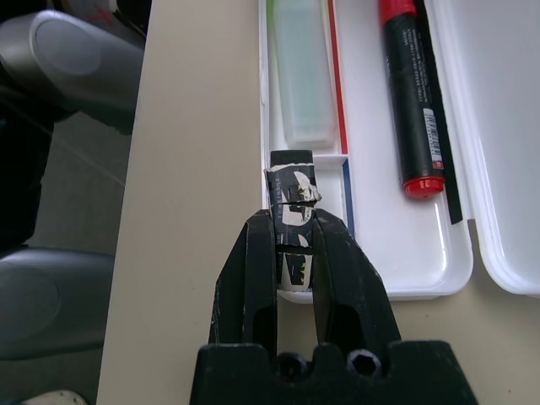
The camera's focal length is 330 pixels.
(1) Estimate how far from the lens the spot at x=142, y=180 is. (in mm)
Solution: 162 mm
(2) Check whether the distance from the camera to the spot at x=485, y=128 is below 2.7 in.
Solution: nope
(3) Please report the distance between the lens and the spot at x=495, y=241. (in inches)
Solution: 5.1 in
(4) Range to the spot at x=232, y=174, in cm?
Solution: 16.3 cm
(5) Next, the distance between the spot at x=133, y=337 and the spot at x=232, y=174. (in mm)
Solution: 85 mm
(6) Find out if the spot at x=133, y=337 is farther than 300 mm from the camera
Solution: nope
